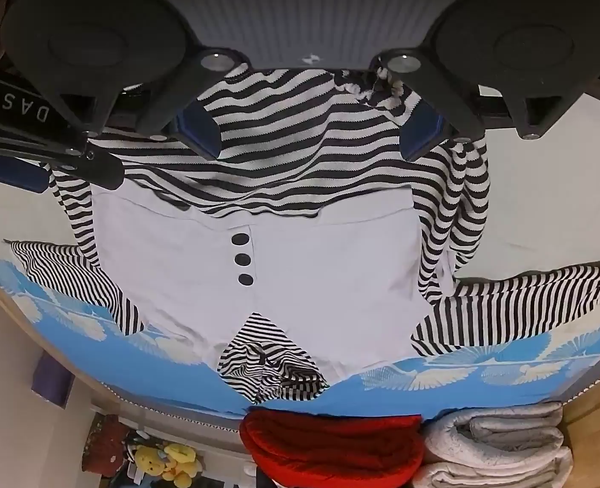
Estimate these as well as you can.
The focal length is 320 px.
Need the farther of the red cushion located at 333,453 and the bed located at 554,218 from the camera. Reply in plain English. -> The red cushion, I'd say.
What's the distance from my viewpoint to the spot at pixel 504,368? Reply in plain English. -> I'd estimate 56.3cm.
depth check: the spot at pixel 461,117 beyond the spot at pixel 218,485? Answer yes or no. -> no
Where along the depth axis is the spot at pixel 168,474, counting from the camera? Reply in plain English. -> Roughly 121.7cm.
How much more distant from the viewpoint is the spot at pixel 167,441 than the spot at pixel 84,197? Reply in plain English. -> The gap is 92.9cm.
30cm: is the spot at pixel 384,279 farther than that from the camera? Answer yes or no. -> yes
